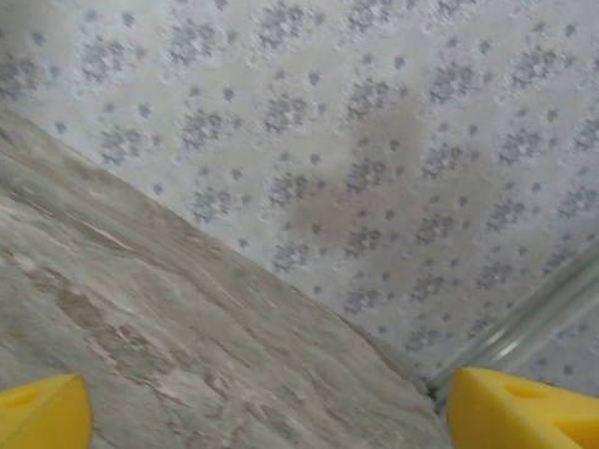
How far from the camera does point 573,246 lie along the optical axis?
2.085ft

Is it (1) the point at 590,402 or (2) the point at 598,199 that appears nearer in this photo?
(1) the point at 590,402

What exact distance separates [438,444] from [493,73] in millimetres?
406

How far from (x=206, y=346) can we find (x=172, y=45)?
28.2 centimetres

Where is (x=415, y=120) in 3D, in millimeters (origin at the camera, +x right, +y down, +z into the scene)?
(123, -112, 524)

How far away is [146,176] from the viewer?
50.9 centimetres

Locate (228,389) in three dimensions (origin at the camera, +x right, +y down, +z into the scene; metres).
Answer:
(-0.056, 0.129, 0.379)

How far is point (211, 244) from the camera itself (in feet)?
1.764

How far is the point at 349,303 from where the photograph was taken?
0.629 metres

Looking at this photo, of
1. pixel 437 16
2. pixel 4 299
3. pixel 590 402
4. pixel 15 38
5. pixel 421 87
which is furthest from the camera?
pixel 421 87

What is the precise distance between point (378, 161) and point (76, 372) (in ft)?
1.224

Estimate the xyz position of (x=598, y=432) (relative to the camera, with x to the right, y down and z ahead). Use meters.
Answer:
(0.044, 0.031, 0.075)

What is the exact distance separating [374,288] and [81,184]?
0.370 metres

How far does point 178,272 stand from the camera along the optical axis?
17.72 inches

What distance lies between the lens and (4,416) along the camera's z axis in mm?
72

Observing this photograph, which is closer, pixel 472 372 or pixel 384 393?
pixel 472 372

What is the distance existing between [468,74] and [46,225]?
1.409ft

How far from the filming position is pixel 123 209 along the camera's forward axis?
18.26 inches

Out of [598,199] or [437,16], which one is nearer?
[437,16]

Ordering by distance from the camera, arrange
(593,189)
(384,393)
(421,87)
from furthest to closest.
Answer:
(593,189) > (384,393) > (421,87)

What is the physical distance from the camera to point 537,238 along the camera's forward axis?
2.039 feet

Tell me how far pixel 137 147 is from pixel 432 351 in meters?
0.480

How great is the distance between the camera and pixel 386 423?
509 millimetres
